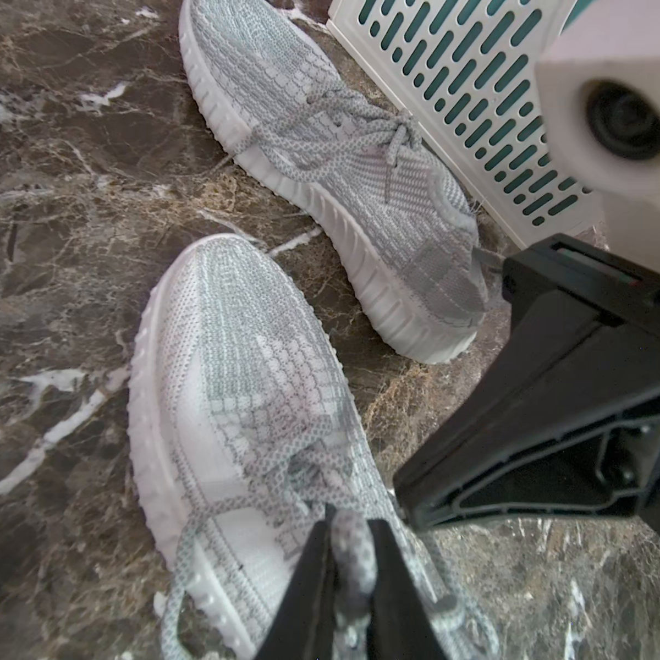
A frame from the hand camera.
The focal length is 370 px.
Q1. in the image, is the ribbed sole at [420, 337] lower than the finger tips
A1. No

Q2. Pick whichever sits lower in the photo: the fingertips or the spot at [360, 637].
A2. The spot at [360, 637]

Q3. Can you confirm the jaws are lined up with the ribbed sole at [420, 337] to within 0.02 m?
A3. No

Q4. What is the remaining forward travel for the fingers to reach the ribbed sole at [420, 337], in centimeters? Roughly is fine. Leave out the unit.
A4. 12

